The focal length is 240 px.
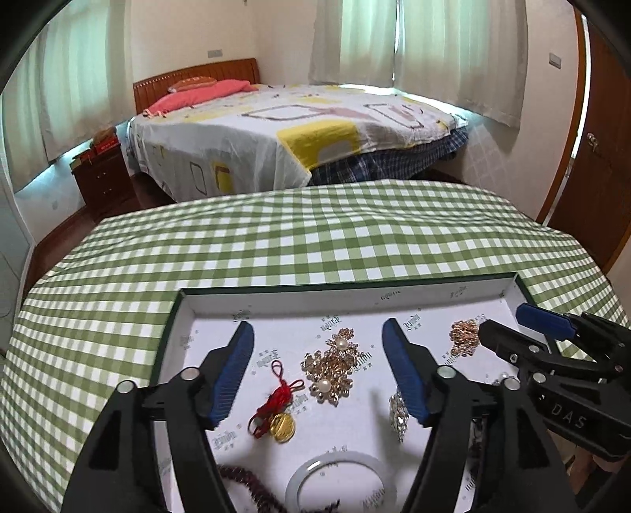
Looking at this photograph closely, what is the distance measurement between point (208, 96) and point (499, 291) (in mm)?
2064

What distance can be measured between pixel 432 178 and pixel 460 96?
2.178ft

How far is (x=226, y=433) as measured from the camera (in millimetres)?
131

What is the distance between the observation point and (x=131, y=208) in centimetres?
135.6

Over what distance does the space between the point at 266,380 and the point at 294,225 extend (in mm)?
188

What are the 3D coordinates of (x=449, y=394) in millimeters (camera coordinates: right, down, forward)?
(42, 42, 61)

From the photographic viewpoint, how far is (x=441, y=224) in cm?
29.8

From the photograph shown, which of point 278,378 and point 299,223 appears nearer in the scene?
point 278,378

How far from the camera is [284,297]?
19.1 cm

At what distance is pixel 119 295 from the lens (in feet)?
0.70

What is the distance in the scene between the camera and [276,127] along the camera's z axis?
1.420ft

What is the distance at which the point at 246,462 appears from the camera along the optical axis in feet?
0.38

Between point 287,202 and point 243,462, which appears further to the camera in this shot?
point 287,202

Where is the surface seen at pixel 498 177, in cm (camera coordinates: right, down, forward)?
(121.2, -58.3, 122.4)

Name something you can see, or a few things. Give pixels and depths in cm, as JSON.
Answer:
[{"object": "pearl brooch", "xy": [332, 367], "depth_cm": 17.0}]

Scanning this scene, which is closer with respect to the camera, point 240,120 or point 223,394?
point 223,394

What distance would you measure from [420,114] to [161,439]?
1.33 meters

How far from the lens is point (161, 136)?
803mm
